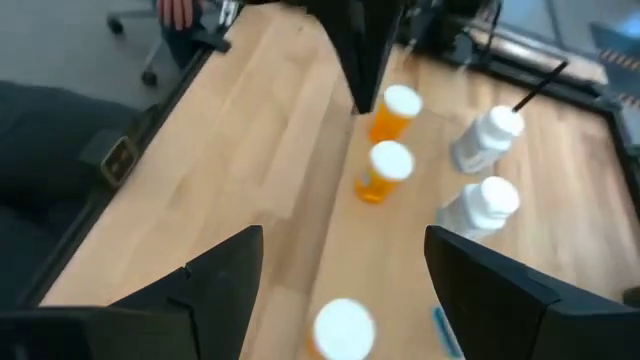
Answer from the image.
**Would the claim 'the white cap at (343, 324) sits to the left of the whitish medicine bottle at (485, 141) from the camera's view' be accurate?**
yes

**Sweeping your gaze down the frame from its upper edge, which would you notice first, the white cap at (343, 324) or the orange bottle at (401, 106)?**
the orange bottle

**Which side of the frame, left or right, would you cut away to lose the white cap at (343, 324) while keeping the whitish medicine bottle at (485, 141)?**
left

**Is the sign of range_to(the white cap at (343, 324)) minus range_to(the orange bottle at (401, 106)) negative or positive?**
negative

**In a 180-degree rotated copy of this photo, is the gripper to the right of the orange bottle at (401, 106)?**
yes

